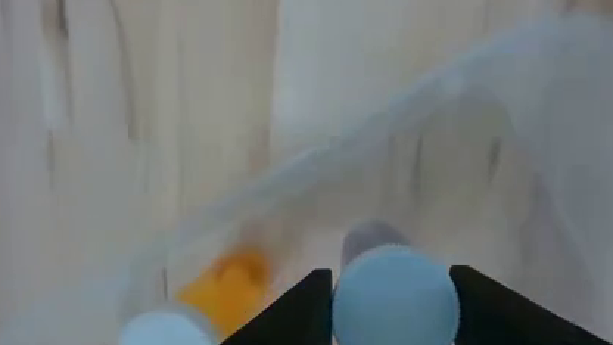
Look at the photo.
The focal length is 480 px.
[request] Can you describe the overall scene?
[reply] A blurry view looks down on a pale wood-look surface with what appears to be a translucent container on it. Black gripper fingers reach in from the bottom on either side of a pale blue round object. An orange object and another pale round object are to the left of the gripper.
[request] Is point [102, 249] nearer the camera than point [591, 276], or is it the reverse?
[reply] point [591, 276]
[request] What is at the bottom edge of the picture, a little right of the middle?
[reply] a pale blue, round, cap-like object
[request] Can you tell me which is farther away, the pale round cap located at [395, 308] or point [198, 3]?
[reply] point [198, 3]
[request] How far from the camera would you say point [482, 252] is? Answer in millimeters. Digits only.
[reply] 172
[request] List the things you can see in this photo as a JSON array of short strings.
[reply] ["wood-look surface", "translucent container", "orange object", "pale blue round object", "whitish round object", "black gripper fingers"]
